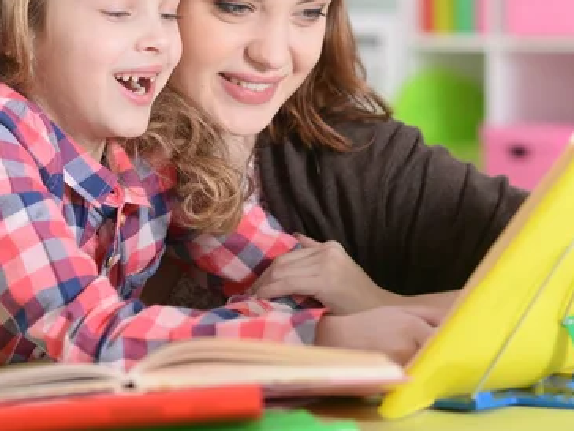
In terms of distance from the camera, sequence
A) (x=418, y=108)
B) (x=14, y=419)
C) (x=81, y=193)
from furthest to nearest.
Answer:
(x=418, y=108) > (x=81, y=193) > (x=14, y=419)

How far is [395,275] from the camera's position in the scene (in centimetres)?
154

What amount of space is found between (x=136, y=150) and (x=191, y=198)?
77mm

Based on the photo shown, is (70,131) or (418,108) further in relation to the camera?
(418,108)

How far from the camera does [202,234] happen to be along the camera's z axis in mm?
1374

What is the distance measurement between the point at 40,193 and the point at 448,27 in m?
2.72

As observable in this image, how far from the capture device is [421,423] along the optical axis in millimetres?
923

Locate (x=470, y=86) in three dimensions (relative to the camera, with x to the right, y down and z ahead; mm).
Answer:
(506, -356, 3777)

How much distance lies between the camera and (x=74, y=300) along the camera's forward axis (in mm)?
1031

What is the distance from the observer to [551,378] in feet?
3.47

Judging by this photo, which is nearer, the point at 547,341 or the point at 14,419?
the point at 14,419

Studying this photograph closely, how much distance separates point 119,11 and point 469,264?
49cm

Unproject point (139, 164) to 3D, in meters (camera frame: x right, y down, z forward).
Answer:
(-0.14, -0.05, 1.35)

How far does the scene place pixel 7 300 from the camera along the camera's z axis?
104 centimetres

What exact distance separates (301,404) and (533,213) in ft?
0.80

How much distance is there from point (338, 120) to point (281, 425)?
792 mm

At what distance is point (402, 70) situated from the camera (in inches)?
148

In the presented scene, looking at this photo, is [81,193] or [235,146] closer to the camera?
[81,193]

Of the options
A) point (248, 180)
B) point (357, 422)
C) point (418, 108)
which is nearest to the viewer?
point (357, 422)

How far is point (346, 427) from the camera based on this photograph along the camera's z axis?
2.63ft

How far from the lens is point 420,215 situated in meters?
1.52

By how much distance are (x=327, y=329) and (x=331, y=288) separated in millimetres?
248

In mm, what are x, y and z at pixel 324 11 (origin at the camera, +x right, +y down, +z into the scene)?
(40, -217, 1467)
